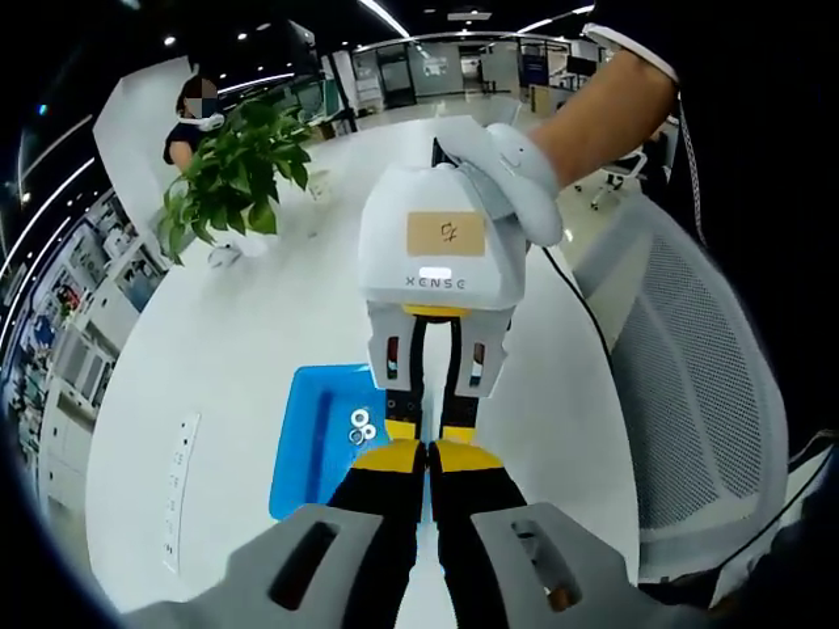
Should the blue tray near (x=316, y=452) go down or up in the frame in order to reach the leafy potted plant?
(A) down (B) up
Answer: (B)
Camera directions only: what left/right, up/down and forward/back move takes the leafy potted plant near (x=226, y=190) to the tan label near (x=435, y=232)?
(A) right: 14.8 in, up: 8.1 in and back: 11.4 in (B) left: 14.8 in, up: 8.1 in and back: 11.4 in (C) left: 14.8 in, down: 8.1 in and back: 11.4 in (D) right: 14.8 in, down: 8.1 in and back: 11.4 in
Answer: (D)
The leafy potted plant is the goal; which way does the blue tray near (x=316, y=452) move relative to the camera: farther or closer?
(A) closer (B) farther
Answer: (B)
